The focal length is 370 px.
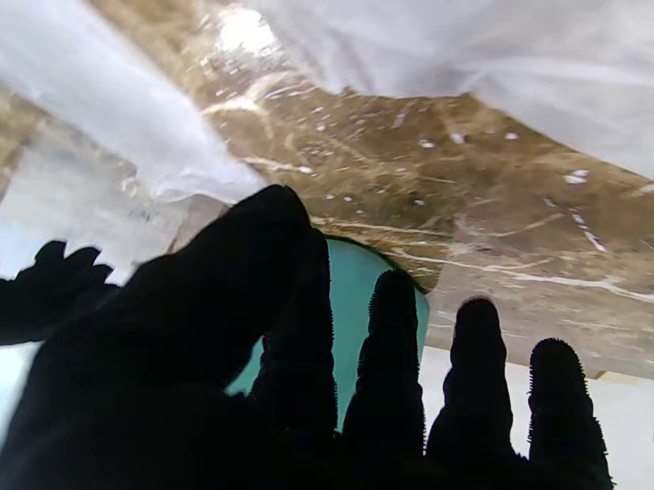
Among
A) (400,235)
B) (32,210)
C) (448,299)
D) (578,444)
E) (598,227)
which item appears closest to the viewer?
(578,444)

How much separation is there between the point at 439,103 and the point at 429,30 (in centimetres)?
3.0

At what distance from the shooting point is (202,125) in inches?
8.37

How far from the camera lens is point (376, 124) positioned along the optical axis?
0.160 metres

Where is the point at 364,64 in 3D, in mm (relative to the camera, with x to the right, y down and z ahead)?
(14, -64, 132)

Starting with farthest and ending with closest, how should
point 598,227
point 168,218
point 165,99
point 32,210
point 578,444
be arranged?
point 32,210
point 168,218
point 165,99
point 598,227
point 578,444

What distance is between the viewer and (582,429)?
10.3cm

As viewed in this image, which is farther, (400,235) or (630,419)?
(630,419)

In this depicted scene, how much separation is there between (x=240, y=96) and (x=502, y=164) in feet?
0.399

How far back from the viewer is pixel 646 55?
92 mm

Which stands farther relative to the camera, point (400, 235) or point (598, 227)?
point (400, 235)

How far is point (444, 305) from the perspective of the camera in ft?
1.202

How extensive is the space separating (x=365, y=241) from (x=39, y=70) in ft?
0.724

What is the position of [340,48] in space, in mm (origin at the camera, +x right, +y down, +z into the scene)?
(5, -68, 129)

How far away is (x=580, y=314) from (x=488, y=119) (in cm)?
22.5

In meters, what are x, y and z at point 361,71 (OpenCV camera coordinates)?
(0.013, -0.063, 0.136)

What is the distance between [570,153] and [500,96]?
3.9 centimetres

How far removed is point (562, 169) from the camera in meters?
0.143

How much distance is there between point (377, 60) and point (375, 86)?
12 millimetres

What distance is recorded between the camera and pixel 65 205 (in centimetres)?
50.5

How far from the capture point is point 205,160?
24.9 centimetres

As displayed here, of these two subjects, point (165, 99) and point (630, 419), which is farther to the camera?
point (630, 419)

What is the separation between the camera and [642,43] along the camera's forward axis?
3.56 inches
